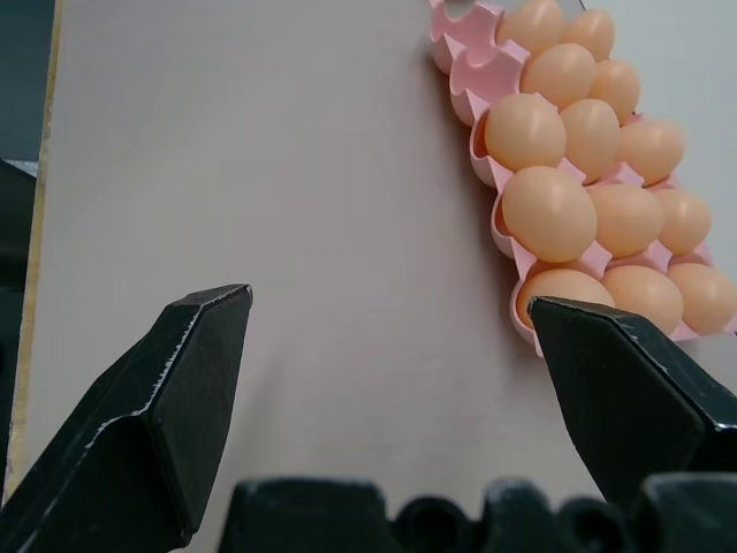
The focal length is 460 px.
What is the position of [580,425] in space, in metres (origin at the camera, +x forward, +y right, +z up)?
(0.085, 0.041, -0.028)

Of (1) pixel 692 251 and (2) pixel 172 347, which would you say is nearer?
(2) pixel 172 347

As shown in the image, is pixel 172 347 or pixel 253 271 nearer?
pixel 172 347

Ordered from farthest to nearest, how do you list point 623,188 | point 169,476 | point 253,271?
point 623,188 → point 253,271 → point 169,476

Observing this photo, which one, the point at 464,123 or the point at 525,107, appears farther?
the point at 464,123

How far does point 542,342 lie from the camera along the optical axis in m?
0.099

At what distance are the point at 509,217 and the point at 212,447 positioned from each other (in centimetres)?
17.4

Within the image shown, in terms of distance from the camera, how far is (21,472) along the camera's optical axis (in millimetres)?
139

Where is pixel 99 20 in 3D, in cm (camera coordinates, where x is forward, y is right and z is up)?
(22.6, -13.3, 12.8)

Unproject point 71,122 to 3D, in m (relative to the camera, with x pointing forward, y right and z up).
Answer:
(0.199, -0.129, 0.067)

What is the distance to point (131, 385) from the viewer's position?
0.194 feet

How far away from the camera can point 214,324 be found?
77 mm

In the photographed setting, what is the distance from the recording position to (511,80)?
26.1cm

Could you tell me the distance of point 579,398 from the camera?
0.084 m

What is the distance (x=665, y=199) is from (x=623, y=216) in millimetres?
43

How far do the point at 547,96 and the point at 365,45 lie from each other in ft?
0.367

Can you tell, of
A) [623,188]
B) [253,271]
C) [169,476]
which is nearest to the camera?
[169,476]

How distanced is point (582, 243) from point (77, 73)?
24.6cm

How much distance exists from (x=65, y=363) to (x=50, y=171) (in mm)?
84

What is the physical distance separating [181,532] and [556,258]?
0.618ft

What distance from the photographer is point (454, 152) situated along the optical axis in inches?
10.33

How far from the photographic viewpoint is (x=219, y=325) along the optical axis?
0.080 metres

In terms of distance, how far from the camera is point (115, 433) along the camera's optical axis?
0.055m
